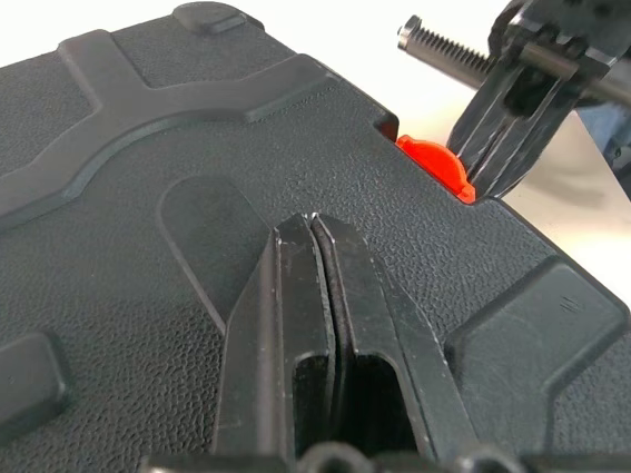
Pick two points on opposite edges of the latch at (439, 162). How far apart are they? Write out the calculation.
Physical size ~ 2.5 cm
Edges: (407, 135), (474, 191)
Apparent size = sqrt((474 - 407)**2 + (191 - 135)**2) = 87 px
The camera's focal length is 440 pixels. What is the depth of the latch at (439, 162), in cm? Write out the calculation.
Distance = focal length * physical size / apparent size = 440 * 2.5 / 87 = 12.6 cm
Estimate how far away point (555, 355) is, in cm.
9.3
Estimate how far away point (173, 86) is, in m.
0.149
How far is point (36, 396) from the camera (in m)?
0.087
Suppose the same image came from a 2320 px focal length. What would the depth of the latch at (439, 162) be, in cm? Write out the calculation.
Distance = focal length * physical size / apparent size = 2320 * 2.5 / 87 = 66.7 cm
